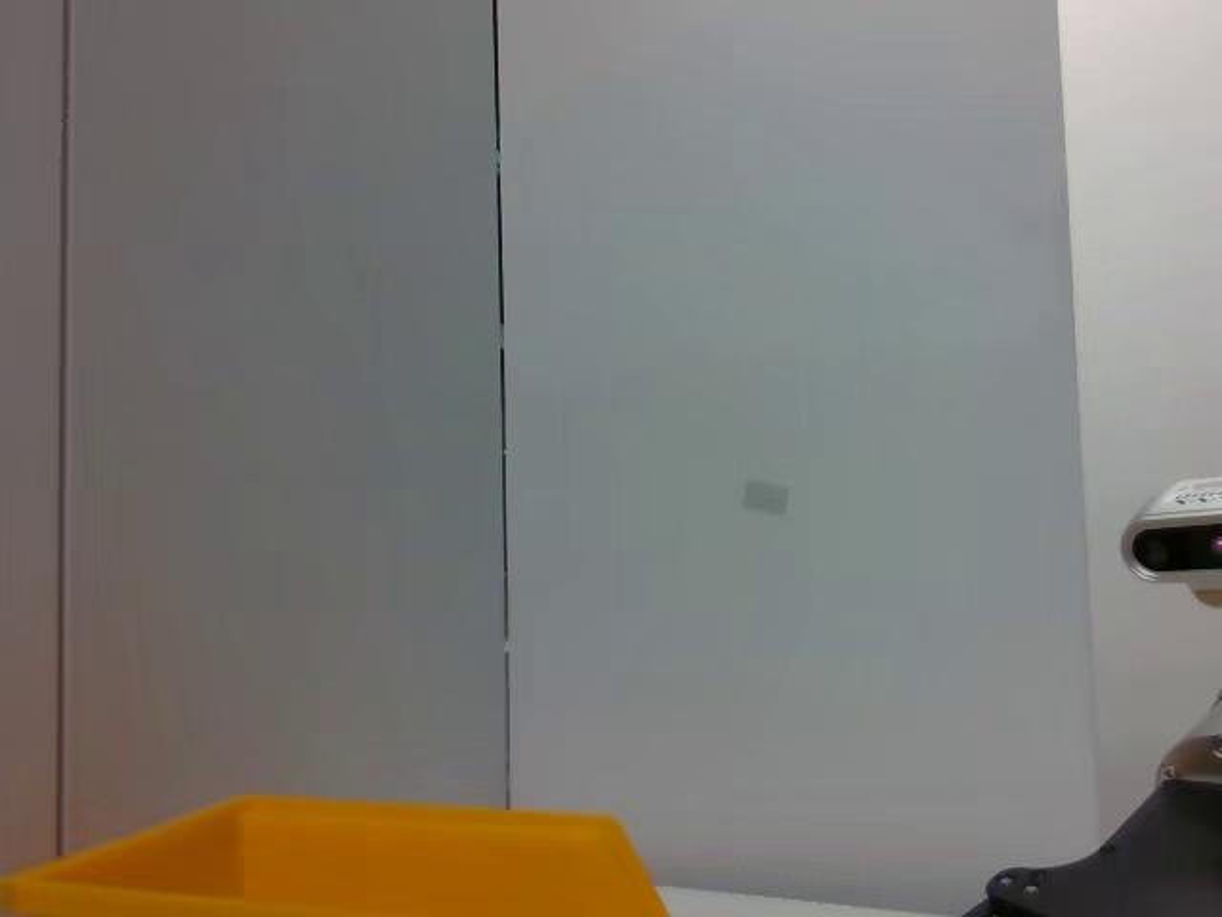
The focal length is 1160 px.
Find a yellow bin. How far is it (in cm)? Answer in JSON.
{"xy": [249, 858], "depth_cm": 52.6}
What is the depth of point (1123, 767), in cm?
231.3
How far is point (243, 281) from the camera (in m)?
0.622
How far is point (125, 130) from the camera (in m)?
0.552
